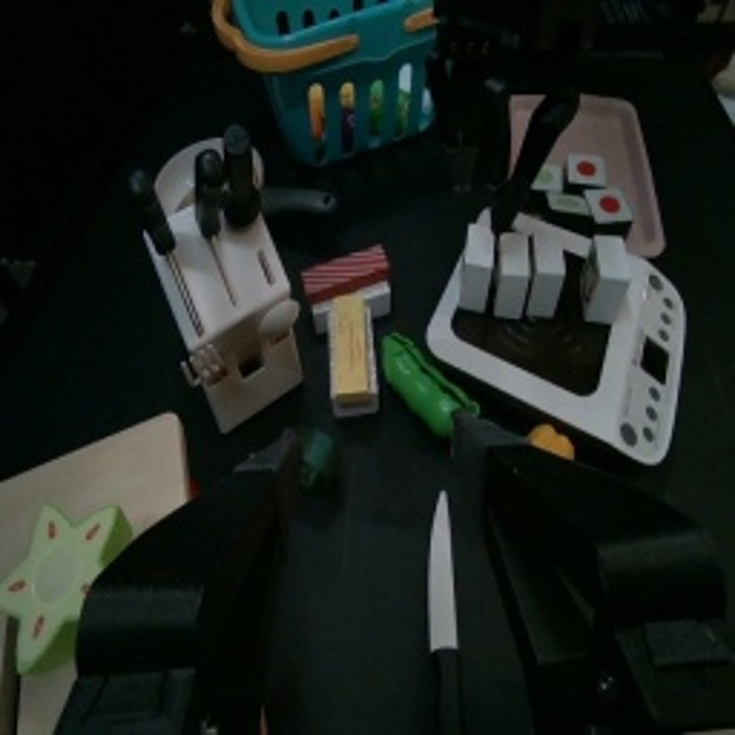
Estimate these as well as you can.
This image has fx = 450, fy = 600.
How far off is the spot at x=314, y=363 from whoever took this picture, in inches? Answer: 13.2 inches
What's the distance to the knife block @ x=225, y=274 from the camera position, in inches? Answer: 9.8 inches
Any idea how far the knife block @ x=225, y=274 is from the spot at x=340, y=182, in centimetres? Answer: 21.2 centimetres
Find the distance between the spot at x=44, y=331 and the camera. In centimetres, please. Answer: 36.1 centimetres
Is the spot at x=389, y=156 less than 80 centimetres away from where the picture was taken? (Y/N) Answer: Y
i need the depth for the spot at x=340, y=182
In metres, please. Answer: 0.431 metres
